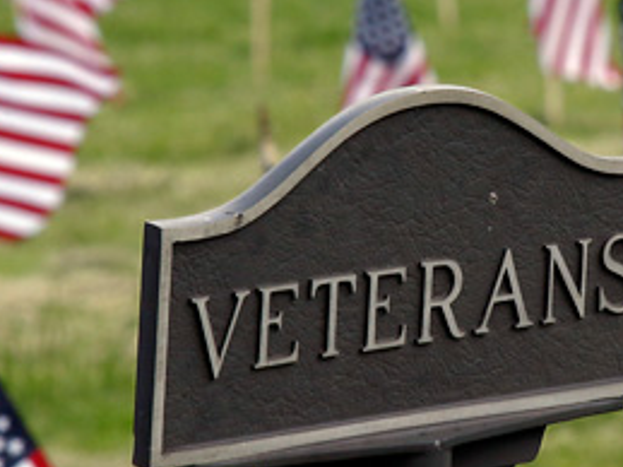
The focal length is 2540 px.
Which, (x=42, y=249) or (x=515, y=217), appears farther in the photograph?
(x=42, y=249)

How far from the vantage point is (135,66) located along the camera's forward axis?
2565cm

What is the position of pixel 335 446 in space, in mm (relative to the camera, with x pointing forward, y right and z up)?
(4178, 40, -350)

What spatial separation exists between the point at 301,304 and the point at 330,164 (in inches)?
9.3

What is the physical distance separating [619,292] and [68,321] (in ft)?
36.8

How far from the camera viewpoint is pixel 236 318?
4124 mm

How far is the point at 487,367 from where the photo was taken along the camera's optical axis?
438cm

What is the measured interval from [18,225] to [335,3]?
16.0m

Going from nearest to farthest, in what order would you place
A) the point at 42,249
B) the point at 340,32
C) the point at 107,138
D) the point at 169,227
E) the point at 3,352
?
the point at 169,227 < the point at 3,352 < the point at 42,249 < the point at 107,138 < the point at 340,32

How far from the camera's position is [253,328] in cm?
414

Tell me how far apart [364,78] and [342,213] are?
9438mm

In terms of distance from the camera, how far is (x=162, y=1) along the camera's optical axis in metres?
29.2

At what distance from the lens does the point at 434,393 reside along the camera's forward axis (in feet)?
14.2

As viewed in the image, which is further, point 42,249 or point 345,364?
point 42,249

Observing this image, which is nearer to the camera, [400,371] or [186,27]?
[400,371]

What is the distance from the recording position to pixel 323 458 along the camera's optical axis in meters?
4.17

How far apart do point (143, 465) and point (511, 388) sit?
758 mm

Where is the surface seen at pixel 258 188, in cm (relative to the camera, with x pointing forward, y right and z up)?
(411, -9, 7)

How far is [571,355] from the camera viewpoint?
14.8 feet

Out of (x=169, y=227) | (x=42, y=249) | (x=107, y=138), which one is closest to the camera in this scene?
(x=169, y=227)

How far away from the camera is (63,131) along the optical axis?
12701 mm

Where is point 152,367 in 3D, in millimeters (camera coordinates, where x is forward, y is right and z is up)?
(4009, -249, -210)

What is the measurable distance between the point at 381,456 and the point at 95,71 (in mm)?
8821
